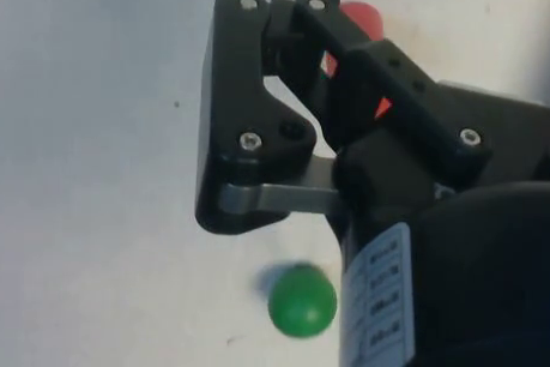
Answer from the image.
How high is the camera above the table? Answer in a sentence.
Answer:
It's 30.1 centimeters up.
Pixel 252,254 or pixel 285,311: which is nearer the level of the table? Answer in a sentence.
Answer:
Pixel 252,254 is lower.
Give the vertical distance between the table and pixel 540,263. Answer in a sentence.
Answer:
Its height is 23.6 centimeters.
